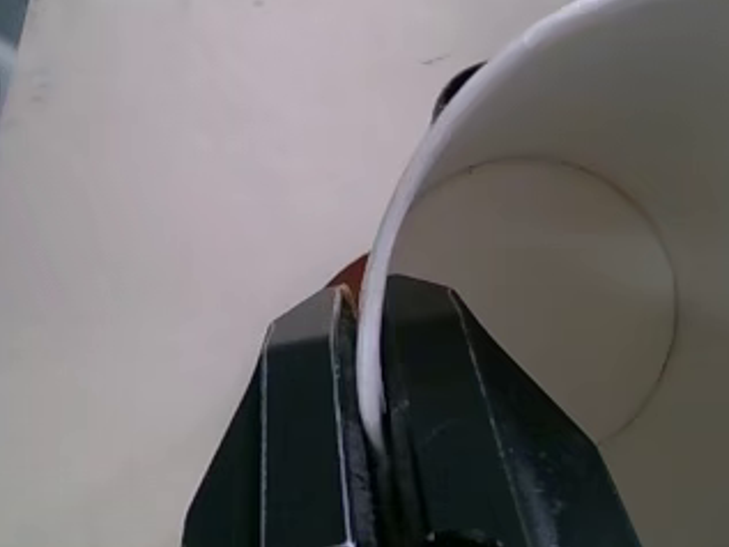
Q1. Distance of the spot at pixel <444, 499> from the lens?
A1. 0.061m

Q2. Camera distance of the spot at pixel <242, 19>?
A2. 0.306m

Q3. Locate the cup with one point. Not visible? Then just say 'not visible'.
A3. <718, 318>

